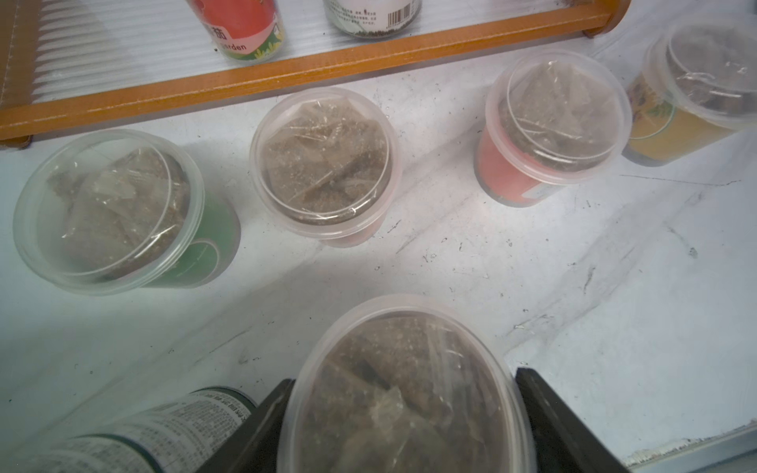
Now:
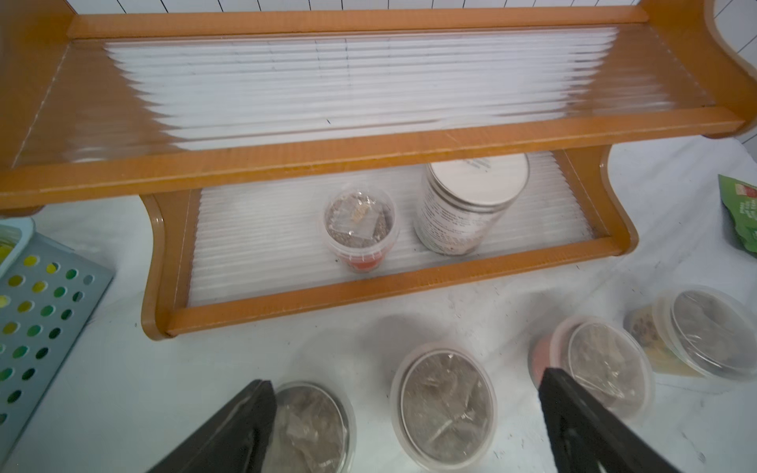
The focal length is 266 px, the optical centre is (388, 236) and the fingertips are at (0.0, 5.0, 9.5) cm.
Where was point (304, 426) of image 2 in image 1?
[120, 181]
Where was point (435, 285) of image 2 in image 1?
[346, 65]
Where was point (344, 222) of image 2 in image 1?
out of view
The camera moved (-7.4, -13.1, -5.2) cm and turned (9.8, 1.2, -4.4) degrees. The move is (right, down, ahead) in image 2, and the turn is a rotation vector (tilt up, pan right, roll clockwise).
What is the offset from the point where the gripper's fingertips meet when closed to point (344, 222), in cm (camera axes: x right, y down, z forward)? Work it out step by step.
In image 1: out of view, so can't triangulate
Depth ≈ 22.6 cm
Right of the camera = (x - centre x) · depth / focal length = (344 - 388) · 22.6 / 266 = -3.7 cm
Down from the camera = (y - centre y) · depth / focal length = (222 - 236) · 22.6 / 266 = -1.2 cm
From the fingertips = (right, down, depth) - fingertips = (-3.7, -1.2, 22.6) - (0.0, 5.0, 9.5) = (-3.7, -6.2, 13.1) cm
Is that point where the fingertips would close? no
